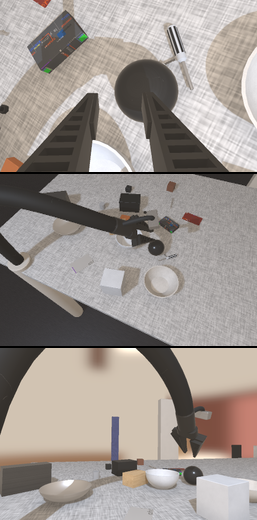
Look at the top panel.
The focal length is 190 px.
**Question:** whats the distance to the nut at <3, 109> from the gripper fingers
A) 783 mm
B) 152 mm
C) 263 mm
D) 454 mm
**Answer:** C)

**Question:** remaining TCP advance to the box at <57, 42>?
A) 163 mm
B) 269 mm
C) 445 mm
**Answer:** A)

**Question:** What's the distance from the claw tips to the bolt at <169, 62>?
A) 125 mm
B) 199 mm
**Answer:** A)

